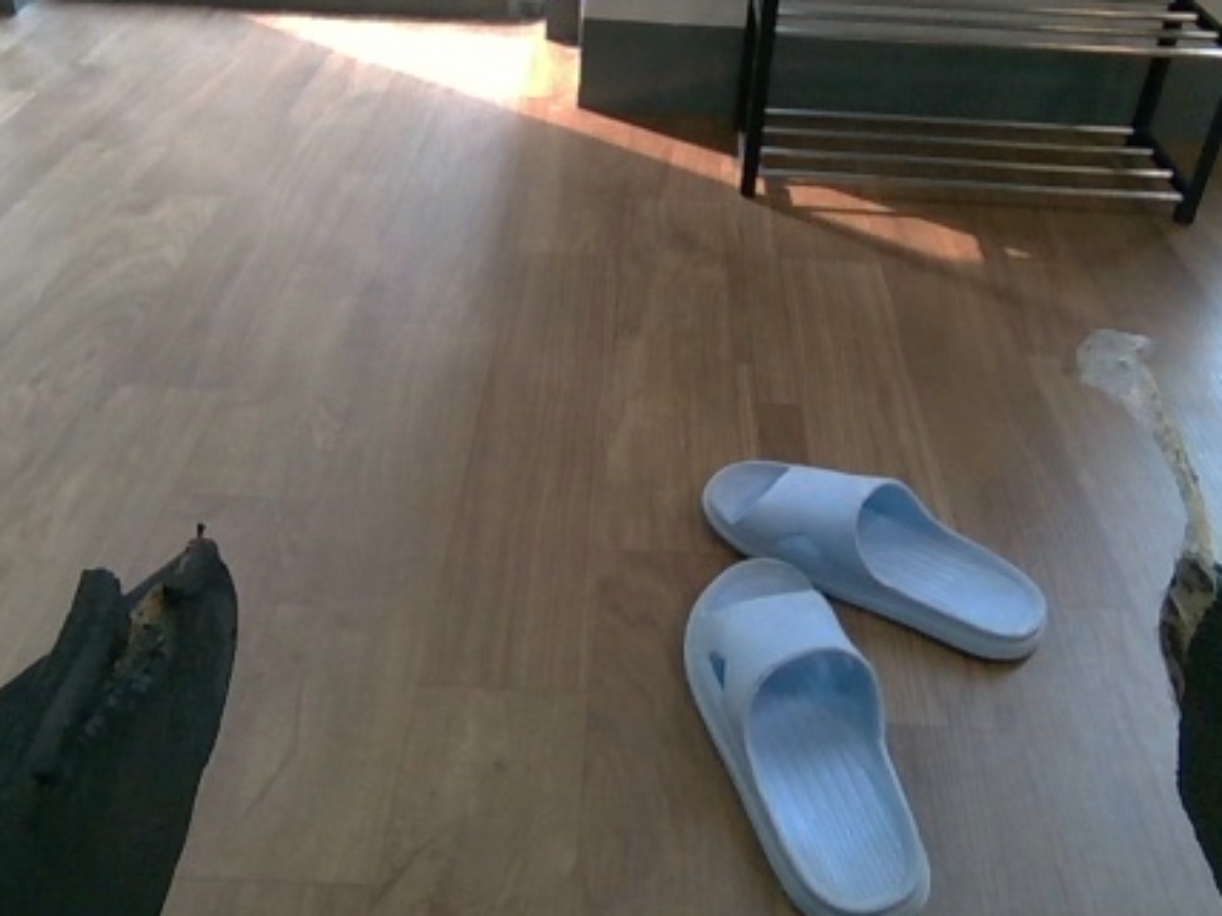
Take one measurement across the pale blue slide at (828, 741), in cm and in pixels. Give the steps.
Real size ~ 9.3 cm
Edge pixels: (736, 784), (882, 717)
Apparent size = sqrt((882 - 736)**2 + (784 - 717)**2) = 161 px
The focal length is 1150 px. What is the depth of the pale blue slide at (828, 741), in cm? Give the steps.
Depth = focal length * real size / apparent size = 1150 * 9.3 / 161 = 66.4 cm
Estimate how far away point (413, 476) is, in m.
0.87
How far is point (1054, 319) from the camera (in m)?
1.07
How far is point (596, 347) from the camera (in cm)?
101.6
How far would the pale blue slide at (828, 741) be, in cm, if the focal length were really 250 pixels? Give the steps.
Depth = focal length * real size / apparent size = 250 * 9.3 / 161 = 14.4 cm
